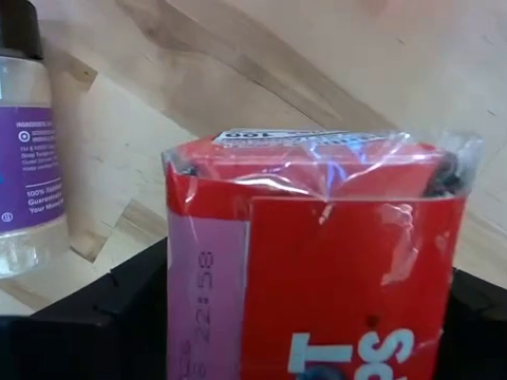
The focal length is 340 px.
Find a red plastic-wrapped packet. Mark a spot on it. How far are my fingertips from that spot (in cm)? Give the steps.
Where the fingertips would meet: at (279, 247), depth ~ 10.9 cm
Red plastic-wrapped packet: at (318, 259), depth ~ 5.7 cm
Forward = object depth - fingertip depth = 5.7 - 10.9 = -5.2 cm
Right of the fingertips ~ 0.1 cm
Down from the fingertips ~ -0.7 cm
Straight-line distance = sqrt(forward**2 + right**2 + down**2) = sqrt((-5.2)**2 + 0.1**2 + (-0.7)**2) = 5.2 cm
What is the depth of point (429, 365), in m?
0.061
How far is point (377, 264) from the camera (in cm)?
5.7
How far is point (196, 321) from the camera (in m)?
0.062
